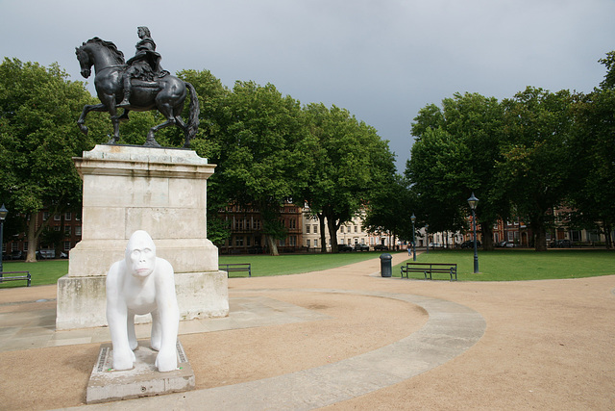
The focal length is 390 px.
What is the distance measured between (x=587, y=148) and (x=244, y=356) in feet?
134

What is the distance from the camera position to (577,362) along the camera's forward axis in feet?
18.1

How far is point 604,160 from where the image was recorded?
32094mm

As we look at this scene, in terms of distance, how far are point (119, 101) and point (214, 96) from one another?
115ft

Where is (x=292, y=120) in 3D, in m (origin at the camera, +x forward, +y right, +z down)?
(45.47, -1.72, -9.77)

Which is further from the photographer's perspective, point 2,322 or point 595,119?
point 595,119

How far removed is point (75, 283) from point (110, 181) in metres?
2.19

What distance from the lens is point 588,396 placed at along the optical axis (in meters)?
4.32

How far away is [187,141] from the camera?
9734mm

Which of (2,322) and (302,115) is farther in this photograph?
(302,115)

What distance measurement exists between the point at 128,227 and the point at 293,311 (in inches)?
169

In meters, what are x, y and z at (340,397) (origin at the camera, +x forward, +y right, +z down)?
(4.34, 0.37, 2.11)

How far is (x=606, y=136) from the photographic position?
31.9 m

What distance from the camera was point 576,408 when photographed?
4008mm

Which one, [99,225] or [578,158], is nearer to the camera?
[99,225]

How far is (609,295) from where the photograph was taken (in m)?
11.8

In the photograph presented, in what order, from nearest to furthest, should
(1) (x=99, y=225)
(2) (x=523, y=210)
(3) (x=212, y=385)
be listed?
(3) (x=212, y=385), (1) (x=99, y=225), (2) (x=523, y=210)

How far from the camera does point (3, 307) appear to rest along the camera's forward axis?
1181cm

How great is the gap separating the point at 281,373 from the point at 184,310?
3938 mm

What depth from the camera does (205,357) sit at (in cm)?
591

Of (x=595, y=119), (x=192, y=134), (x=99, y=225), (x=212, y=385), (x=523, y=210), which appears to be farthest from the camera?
(x=523, y=210)

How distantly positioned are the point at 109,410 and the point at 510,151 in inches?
1596

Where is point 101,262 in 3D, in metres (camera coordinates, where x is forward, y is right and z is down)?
(8.06, -4.22, 1.16)
